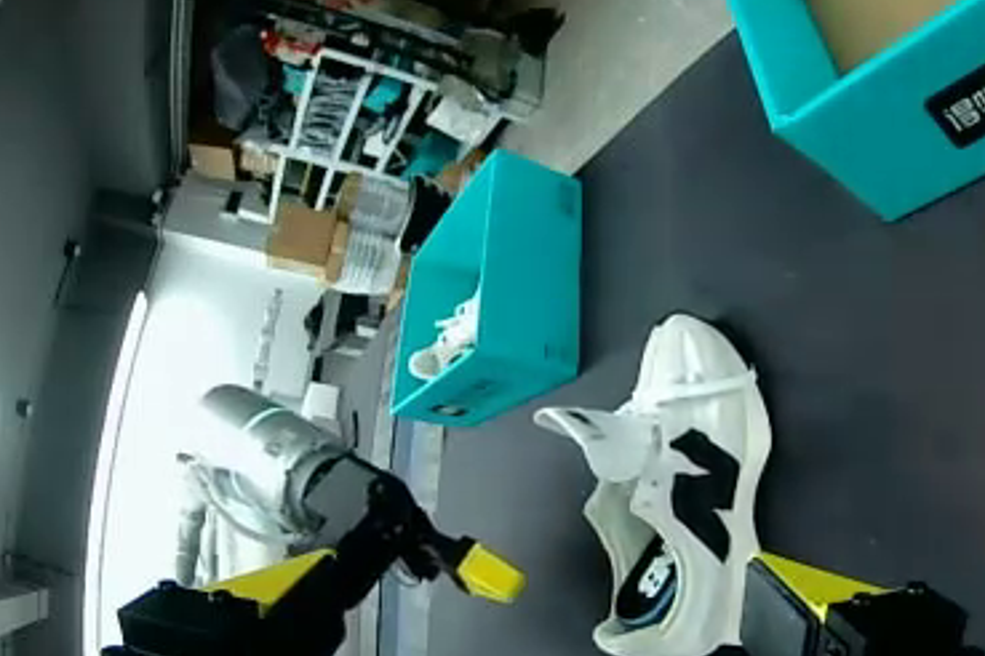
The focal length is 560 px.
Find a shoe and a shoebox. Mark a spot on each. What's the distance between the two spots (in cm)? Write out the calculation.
Shoe: at (676, 460), depth ~ 39.3 cm
Shoebox: at (503, 246), depth ~ 67.5 cm
Offset in the image plane ~ 25.5 cm
Depth offset = 67.5 - 39.3 = 28.2 cm
Straight-line distance = sqrt(offset in the image plane**2 + depth offset**2) = sqrt(25.5**2 + 28.2**2) = 38.0 cm
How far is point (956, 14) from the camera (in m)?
0.18
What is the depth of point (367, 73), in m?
3.10
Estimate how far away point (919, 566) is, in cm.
27.5
